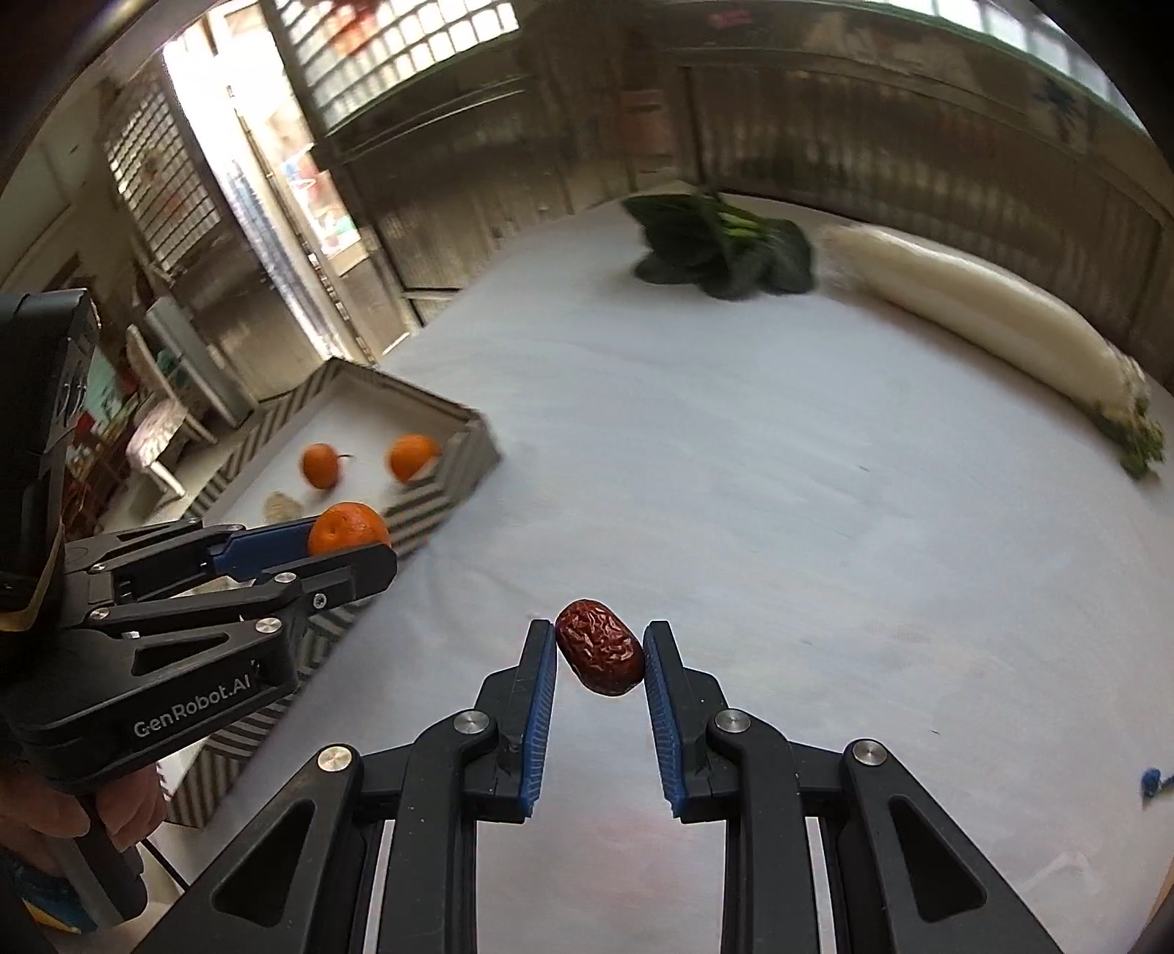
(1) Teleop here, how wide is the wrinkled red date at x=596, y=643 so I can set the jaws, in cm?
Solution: It measures about 1.8 centimeters.
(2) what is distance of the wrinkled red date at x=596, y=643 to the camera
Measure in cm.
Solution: The depth is 11.2 centimeters.
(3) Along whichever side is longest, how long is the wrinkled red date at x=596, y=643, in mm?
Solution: It's 27 millimeters long.
